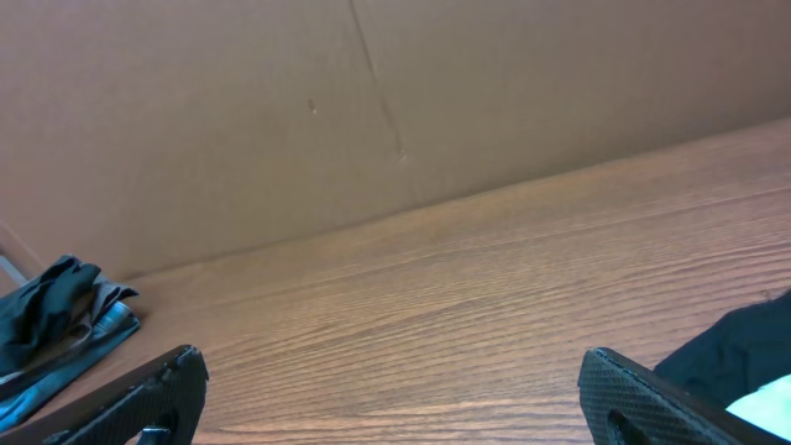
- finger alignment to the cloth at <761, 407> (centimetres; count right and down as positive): [+20, +11]
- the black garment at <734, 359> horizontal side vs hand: right
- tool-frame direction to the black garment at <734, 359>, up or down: down
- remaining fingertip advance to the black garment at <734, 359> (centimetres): 12
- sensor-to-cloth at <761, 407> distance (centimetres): 22
